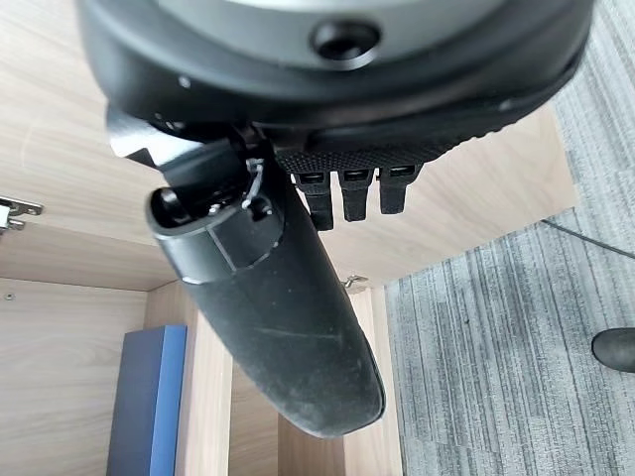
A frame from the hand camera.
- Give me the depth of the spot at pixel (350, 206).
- Roughly 152 mm.
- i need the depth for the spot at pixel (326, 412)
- About 91 mm.
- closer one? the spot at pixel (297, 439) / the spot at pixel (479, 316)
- The spot at pixel (479, 316) is nearer.
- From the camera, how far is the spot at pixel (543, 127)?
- The camera is 303 mm from the spot at pixel (543, 127).
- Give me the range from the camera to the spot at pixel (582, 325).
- Maybe 511 mm.
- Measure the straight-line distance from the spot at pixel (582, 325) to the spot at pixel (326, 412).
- It's about 621 mm.
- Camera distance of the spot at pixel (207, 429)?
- About 402 mm from the camera.
